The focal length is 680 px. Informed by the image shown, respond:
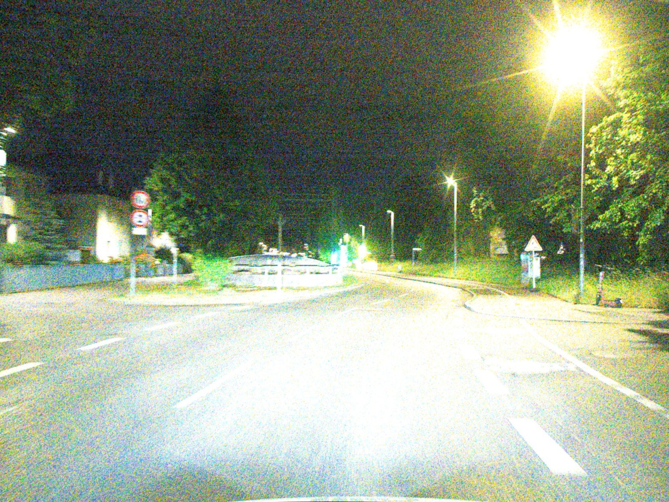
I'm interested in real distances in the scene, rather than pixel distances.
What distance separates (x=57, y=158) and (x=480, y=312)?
45272mm

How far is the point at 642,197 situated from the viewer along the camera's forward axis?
80.4 ft

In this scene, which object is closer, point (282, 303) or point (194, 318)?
point (194, 318)

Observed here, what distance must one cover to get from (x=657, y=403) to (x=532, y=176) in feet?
106

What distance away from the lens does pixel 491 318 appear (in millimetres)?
18546

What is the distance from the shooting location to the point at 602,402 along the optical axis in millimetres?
7392

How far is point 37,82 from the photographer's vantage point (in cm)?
1168

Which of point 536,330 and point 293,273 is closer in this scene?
point 536,330

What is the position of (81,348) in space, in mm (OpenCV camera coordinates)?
(-4376, 1607, 11655)

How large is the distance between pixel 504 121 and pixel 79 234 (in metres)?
35.1

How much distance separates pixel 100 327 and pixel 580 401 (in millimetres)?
10784

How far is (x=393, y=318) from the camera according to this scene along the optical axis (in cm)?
1824

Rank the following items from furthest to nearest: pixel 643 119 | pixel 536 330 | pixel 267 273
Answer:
pixel 267 273 > pixel 643 119 > pixel 536 330

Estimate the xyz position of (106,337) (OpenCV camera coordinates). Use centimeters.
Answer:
(-446, 161, 1320)

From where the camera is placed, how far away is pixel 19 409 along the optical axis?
6827mm

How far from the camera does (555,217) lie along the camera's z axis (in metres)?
32.7

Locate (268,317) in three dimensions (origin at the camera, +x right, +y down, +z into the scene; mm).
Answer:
(-1771, 1694, 18151)

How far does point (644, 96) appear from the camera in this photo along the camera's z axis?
2274cm

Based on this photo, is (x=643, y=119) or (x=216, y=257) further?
(x=216, y=257)

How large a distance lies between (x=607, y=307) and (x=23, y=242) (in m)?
27.5

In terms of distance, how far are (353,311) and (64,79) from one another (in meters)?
11.1

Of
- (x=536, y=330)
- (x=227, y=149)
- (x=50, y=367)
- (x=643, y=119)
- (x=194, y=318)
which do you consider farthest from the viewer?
(x=227, y=149)

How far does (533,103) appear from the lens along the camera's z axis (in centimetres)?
4743
